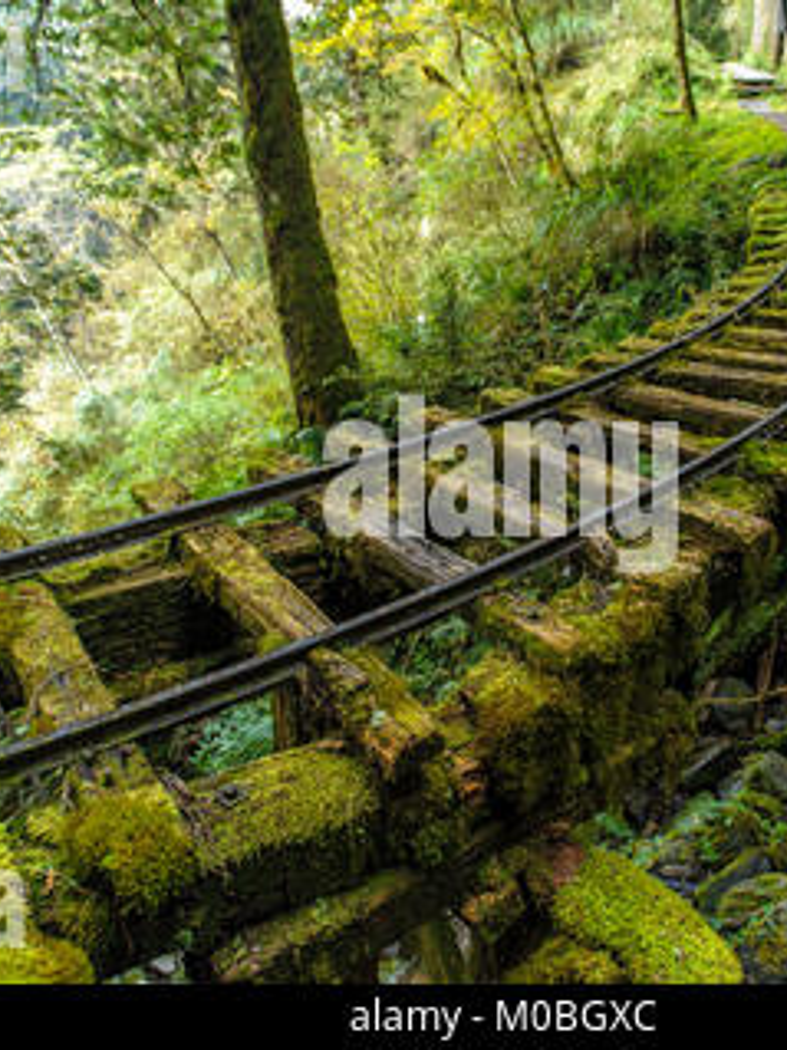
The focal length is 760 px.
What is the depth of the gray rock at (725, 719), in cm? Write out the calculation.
Edge pixels: (701, 717), (754, 717)
Physical size ≈ 32.1 cm
Apparent size = 754 - 701 = 53 px
Distance = focal length * physical size / apparent size = 760 * 32.1 / 53 = 460.3 cm
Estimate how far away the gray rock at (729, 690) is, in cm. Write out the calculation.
Edge pixels: (705, 691), (753, 691)
Physical size ≈ 29.7 cm
Apparent size = 753 - 705 = 48 px
Distance = focal length * physical size / apparent size = 760 * 29.7 / 48 = 470.2 cm
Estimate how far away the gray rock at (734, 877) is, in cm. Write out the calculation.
Edge pixels: (696, 906), (765, 852)
Physical size ≈ 36.0 cm
Apparent size = sqrt((765 - 696)^2 + (906 - 852)^2) = 88 px
Distance = focal length * physical size / apparent size = 760 * 36.0 / 88 = 310.9 cm
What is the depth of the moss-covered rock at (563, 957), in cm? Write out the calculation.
Edge pixels: (504, 973), (624, 972)
Physical size ≈ 30.7 cm
Apparent size = sqrt((624 - 504)^2 + (973 - 972)^2) = 120 px
Distance = focal length * physical size / apparent size = 760 * 30.7 / 120 = 194.4 cm
